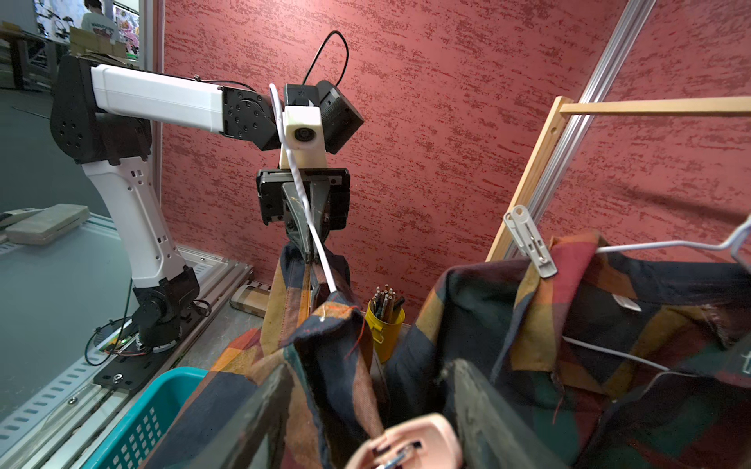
(1) Looking at the wrist feed, should the fingers be moved up or down to point at the teal basket at pixel [131, 440]?
a. up b. down
Solution: b
(2) need to line the fingers up with the teal basket at pixel [131, 440], which way, left or right?
a. right b. left
Solution: b
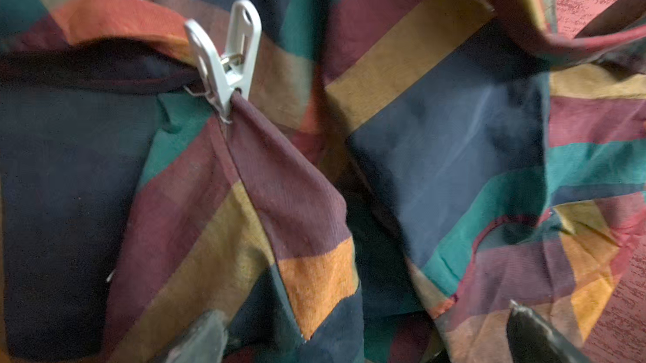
(3) Looking at the wrist feed, should the fingers be moved up or down to point at the whitish clothespin at pixel [234, 67]?
a. down b. up
Solution: b
(4) need to line the fingers up with the whitish clothespin at pixel [234, 67], which way, left or right?
a. right b. left
Solution: b
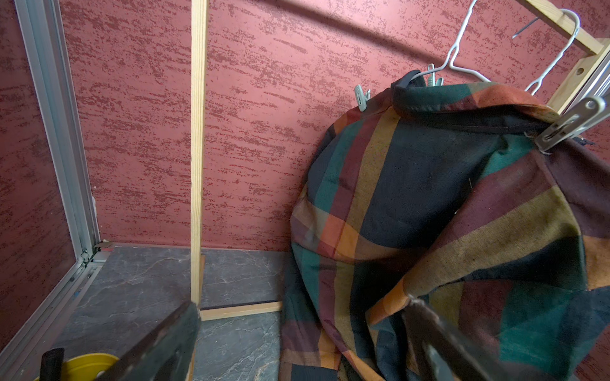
(5) Looking at the wrist feed, should the fingers be moved up or down to point at the whitish clothespin at pixel [363, 97]?
a. up b. down
Solution: a
(6) need to line the fingers up with the whitish clothespin at pixel [363, 97], which way, left or right?
a. right b. left
Solution: a
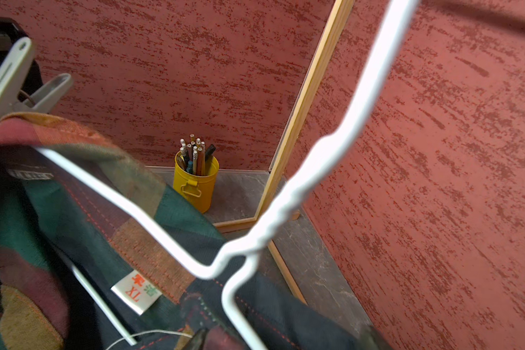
(7) Looking at the wrist feed, should the fingers be moved up or down to point at the white clothespin at pixel [5, 105]?
a. down b. up
Solution: b
(8) need to line the fingers up with the white clothespin at pixel [5, 105], which way, left or right?
a. left b. right
Solution: a
